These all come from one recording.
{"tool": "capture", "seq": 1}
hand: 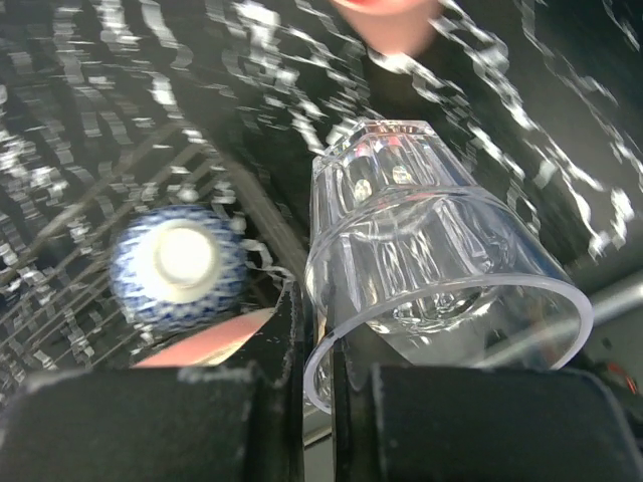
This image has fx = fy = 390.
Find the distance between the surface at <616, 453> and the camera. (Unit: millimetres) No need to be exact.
29 mm
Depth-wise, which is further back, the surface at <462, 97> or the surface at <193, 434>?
the surface at <462, 97>
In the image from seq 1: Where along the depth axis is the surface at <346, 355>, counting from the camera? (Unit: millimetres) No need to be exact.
85 mm
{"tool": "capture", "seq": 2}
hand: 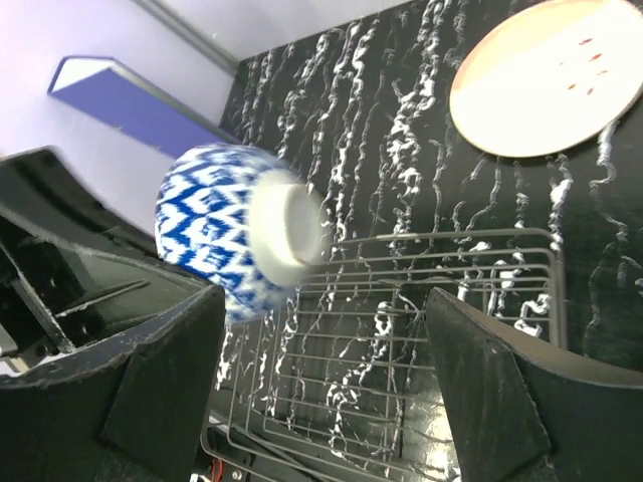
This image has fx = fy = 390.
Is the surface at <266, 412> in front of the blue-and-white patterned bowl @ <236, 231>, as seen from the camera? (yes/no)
no
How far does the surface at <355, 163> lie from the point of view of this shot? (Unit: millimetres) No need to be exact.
617 mm
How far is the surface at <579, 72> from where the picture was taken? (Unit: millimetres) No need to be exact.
442 mm
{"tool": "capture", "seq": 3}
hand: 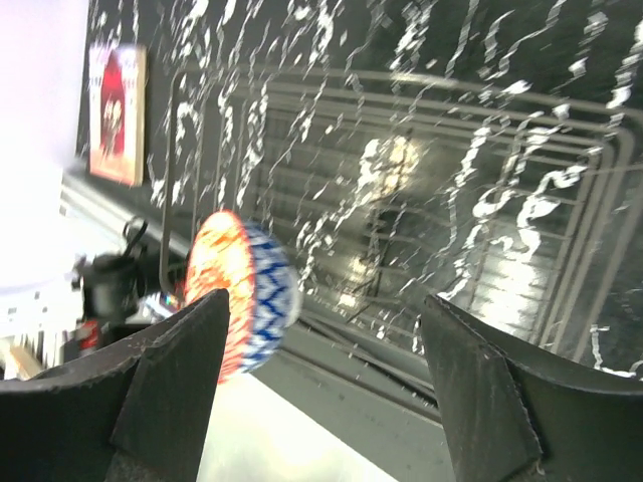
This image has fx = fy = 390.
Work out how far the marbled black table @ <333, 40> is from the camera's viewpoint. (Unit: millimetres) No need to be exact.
422 mm
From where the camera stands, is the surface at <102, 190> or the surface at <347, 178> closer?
the surface at <347, 178>
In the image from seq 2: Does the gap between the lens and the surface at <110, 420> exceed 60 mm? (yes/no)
yes
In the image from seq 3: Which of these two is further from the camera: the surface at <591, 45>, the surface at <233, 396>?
the surface at <233, 396>
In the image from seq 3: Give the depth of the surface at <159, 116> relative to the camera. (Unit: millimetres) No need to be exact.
571 mm
